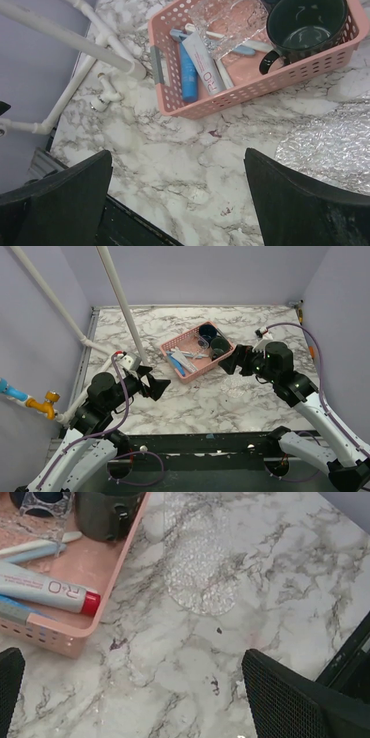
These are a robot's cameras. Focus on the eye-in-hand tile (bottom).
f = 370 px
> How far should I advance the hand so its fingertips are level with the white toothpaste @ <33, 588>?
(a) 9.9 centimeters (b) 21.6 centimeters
(b) 21.6 centimeters
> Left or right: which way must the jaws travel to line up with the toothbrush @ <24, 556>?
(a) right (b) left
(b) left
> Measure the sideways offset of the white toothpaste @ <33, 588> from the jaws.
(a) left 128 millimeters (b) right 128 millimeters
(a) left 128 millimeters
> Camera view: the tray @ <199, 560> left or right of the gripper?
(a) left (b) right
(b) right
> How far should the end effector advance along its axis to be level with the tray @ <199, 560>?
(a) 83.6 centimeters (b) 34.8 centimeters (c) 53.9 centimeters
(b) 34.8 centimeters
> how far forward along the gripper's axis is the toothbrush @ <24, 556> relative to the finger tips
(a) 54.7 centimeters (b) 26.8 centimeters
(b) 26.8 centimeters
